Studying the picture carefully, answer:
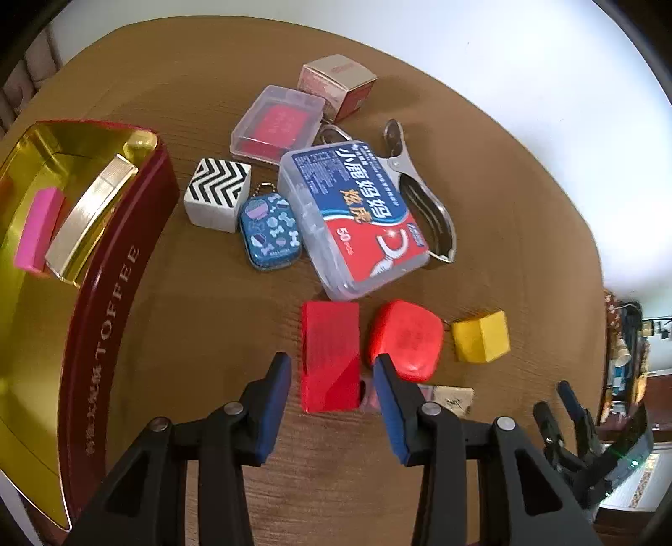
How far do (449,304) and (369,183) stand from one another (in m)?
0.110

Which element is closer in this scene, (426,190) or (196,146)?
(196,146)

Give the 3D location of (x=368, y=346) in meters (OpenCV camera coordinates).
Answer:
(0.022, 0.036, 0.153)

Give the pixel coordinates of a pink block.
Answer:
[38, 229]

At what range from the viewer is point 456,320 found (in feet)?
0.598

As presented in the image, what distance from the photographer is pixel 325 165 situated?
13.3 centimetres

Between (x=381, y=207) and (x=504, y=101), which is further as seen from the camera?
(x=504, y=101)

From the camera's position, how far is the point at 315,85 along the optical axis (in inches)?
5.69

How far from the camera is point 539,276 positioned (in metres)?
0.235

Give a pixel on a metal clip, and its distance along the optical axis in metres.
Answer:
[420,198], 0.177 metres

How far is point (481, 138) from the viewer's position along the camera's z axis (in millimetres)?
268

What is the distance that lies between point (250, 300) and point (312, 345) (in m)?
0.041

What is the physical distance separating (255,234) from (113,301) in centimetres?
8.6

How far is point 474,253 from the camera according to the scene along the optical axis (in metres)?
0.205

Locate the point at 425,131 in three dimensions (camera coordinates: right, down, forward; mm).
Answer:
(98, -163, 220)

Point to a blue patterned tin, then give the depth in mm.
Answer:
(269,233), 130 mm

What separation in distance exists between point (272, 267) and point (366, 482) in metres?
0.146

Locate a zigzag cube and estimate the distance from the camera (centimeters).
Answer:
[219,193], 11.7 centimeters

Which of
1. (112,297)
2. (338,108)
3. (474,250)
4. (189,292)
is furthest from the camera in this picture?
(474,250)

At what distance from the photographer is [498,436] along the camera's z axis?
56mm

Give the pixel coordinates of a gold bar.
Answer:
(90,219)

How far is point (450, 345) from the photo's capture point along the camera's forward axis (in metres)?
0.176

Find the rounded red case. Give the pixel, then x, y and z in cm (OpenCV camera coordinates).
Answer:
(408,340), at (4.4, 3.1, 14.4)
